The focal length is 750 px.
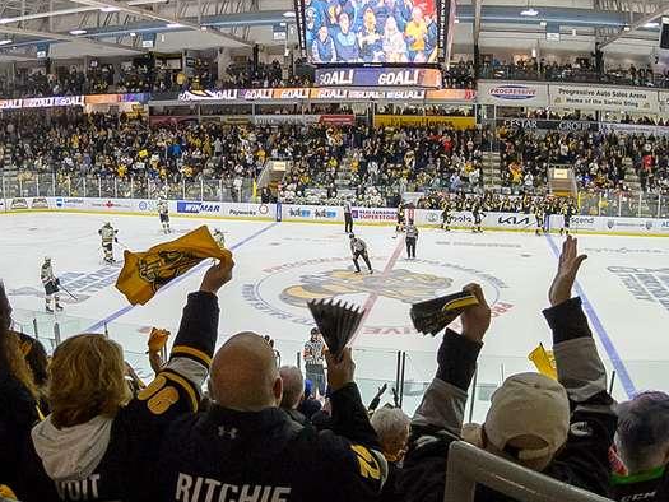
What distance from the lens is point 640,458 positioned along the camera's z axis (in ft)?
8.70

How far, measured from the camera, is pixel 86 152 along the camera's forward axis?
122 feet

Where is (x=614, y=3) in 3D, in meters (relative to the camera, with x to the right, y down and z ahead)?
(11.55, -10.25, 30.71)

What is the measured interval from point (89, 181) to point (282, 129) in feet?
34.3

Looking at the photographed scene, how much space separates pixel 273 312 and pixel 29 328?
578 centimetres

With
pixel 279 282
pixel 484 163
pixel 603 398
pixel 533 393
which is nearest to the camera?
pixel 533 393

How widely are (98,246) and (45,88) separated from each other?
1957cm

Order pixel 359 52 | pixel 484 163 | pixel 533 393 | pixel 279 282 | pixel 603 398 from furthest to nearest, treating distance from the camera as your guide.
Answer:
1. pixel 484 163
2. pixel 279 282
3. pixel 359 52
4. pixel 603 398
5. pixel 533 393

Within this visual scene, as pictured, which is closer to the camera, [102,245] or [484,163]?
[102,245]

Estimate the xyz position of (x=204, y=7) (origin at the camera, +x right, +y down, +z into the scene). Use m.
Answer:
(-6.04, -11.36, 34.03)

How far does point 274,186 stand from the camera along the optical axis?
28644 mm

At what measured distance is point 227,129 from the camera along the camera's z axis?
37.8 meters

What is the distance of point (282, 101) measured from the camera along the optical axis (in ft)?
115

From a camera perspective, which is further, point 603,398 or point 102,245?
point 102,245

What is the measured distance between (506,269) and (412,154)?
13.2m

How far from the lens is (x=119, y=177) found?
32596 mm

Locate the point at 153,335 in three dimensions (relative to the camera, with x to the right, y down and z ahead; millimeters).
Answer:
(-1399, 647, 5783)

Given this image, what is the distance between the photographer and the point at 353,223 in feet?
86.4

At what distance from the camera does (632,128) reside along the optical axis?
36.2 metres

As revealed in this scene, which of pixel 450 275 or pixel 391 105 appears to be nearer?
pixel 450 275

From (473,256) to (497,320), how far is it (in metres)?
6.59

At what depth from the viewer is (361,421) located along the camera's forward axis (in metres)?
2.63

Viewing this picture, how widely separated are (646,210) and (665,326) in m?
11.2
